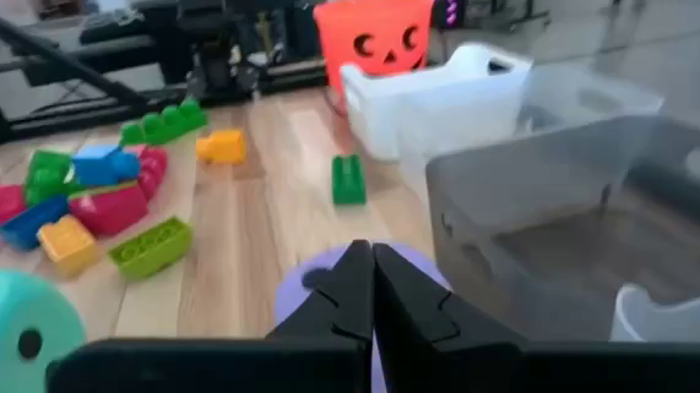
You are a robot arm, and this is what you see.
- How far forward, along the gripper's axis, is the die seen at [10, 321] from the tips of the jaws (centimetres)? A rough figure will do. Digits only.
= 6
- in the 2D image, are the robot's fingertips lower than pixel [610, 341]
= no
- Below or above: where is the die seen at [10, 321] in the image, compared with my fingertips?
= below
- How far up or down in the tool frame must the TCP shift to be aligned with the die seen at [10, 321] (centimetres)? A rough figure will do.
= 7 down
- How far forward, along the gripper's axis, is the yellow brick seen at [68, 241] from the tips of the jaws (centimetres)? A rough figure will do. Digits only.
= 21
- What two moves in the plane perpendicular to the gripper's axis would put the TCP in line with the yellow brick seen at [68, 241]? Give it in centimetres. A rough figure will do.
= 24 left, 11 down
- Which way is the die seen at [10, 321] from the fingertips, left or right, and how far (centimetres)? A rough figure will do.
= 17 left
